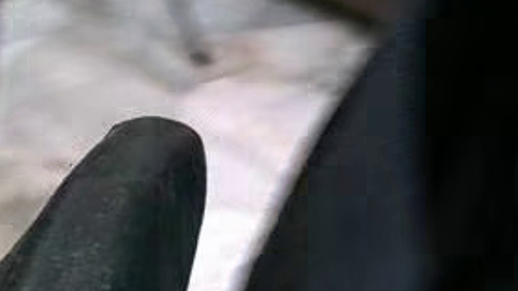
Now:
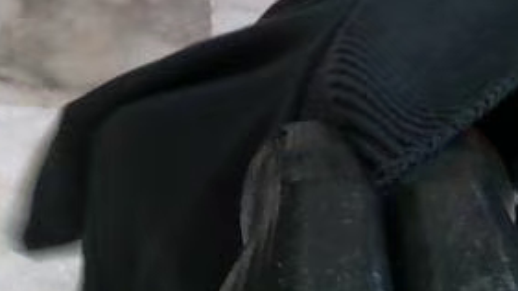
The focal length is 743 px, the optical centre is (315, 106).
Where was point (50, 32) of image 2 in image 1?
out of view
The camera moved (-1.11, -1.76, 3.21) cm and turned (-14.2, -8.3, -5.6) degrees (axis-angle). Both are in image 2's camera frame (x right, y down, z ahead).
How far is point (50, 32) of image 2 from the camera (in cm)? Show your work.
Match in image 1: out of view, so can't triangulate
Depth by eye ≈ 103.6 cm
